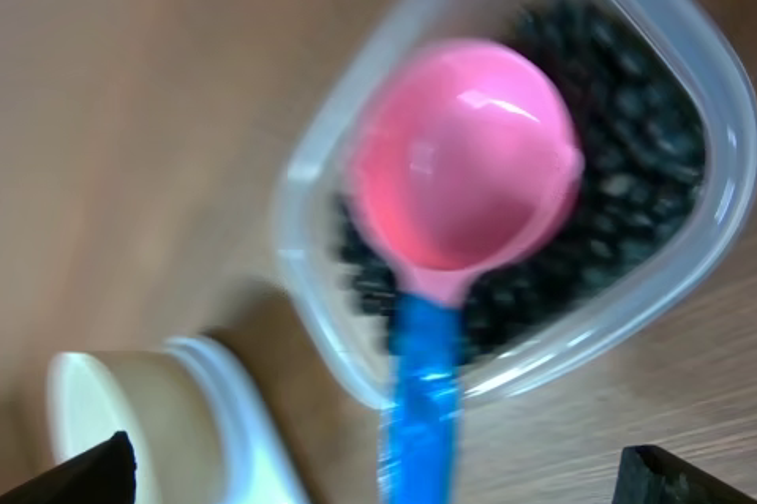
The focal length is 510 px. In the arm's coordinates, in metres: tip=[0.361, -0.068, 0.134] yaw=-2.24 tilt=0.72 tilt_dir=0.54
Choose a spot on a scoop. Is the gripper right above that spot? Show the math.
Scoop: pixel (463, 165)
Going straight down, the gripper lands at: (552, 357)
Offset right in the picture ≈ -0.045 m
Offset up in the picture ≈ 0.058 m
Picture right, in the arm's axes = (cos(yaw), sin(yaw)) = (cos(-2.24), sin(-2.24)) = (-0.620, -0.784)
Picture up, in the arm's axes = (-sin(yaw), cos(yaw)) = (0.784, -0.620)
Move = offset right × picture right + offset up × picture up = -0.045 × (-0.620, -0.784) + 0.058 × (0.784, -0.620) = (0.073, -0.001) m
Target = tip + move = (0.361, -0.068) + (0.073, -0.001) = (0.434, -0.069) m
Distance to move = √(0.073² + (-0.001)²) = 0.073 m
Lined up (within 0.02 m)? 0.073 ≥ 0.02, so no
